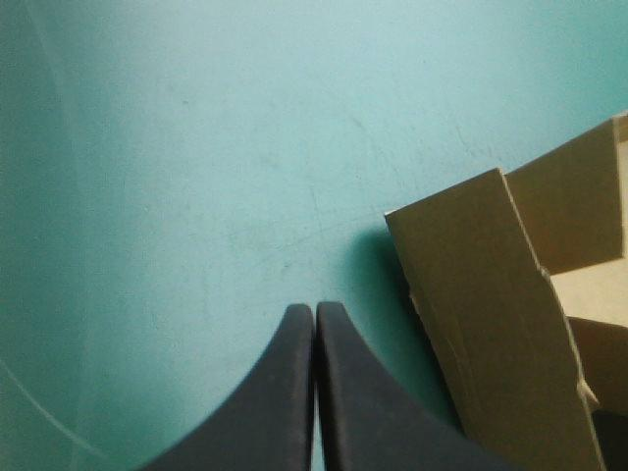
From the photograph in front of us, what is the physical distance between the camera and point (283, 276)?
340 mm

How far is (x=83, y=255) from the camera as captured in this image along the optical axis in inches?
11.93

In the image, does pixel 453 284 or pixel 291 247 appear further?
pixel 291 247

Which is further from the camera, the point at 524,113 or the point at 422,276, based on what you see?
the point at 524,113

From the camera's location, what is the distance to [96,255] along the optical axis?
12.03 inches

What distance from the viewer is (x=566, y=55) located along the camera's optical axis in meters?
0.547

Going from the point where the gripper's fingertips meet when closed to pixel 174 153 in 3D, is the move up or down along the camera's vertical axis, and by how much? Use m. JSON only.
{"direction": "up", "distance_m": 0.073}

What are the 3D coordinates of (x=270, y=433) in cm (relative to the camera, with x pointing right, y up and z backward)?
(-0.5, -3.0, -6.6)

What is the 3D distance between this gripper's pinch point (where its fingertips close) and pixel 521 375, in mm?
196

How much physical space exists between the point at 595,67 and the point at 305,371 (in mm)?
602

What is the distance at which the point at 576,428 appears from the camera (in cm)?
24.6

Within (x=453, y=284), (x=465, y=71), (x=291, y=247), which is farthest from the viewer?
(x=465, y=71)

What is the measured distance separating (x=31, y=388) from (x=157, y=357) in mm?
66

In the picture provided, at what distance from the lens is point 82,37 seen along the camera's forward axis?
1.178 ft

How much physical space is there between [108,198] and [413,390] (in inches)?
9.65

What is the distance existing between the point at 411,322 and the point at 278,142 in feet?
0.559

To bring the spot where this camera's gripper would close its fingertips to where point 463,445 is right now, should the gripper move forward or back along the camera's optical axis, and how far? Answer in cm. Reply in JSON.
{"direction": "back", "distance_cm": 5.7}

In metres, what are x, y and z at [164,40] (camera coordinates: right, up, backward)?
(-0.114, 0.134, -0.382)

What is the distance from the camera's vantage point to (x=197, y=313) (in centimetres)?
31.2

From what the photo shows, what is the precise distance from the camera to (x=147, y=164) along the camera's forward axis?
33.9 centimetres

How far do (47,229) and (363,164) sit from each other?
0.766 feet

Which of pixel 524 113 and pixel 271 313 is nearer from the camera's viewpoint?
pixel 271 313

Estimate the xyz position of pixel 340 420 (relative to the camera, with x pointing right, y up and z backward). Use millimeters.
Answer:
(4, -31, -71)

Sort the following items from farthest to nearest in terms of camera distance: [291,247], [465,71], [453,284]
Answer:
[465,71] > [291,247] > [453,284]

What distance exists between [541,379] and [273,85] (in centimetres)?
28.3

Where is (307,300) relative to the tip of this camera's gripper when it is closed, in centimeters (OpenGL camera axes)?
(-0.3, -3.1, -21.9)

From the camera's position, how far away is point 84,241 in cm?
30.6
